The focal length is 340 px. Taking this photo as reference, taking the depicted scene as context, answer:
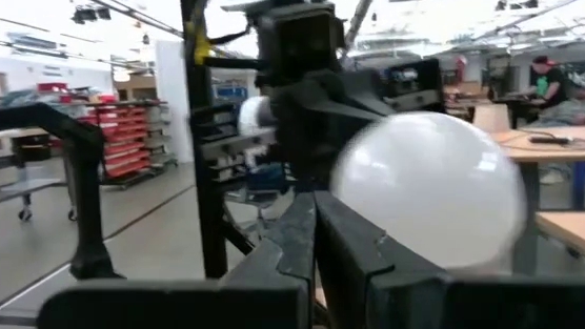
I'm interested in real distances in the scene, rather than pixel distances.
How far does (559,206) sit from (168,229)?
3222 mm

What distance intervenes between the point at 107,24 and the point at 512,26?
18.014 feet

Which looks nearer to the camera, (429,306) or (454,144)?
(429,306)

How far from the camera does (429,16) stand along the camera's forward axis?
4.503 metres

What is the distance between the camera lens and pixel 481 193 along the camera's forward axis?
117mm

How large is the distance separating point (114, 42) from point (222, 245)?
5.174 meters

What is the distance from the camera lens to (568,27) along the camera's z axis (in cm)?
432.2

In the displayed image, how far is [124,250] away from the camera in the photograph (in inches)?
99.95

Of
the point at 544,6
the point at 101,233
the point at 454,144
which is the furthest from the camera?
the point at 544,6

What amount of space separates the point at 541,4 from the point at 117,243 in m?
5.501

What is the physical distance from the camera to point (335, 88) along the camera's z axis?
0.205m

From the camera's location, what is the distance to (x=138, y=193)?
4.072 m

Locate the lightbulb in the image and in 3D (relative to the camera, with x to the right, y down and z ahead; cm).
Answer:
(428,193), at (4.7, 1.0, 12.0)

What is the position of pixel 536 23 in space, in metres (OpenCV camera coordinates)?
(3.107, -1.802, 4.376)

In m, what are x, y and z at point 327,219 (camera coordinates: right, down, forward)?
(0.009, 0.014, 0.086)

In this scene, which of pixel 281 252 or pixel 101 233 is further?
pixel 101 233

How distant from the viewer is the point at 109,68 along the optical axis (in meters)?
4.812

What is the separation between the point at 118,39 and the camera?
470.6 centimetres
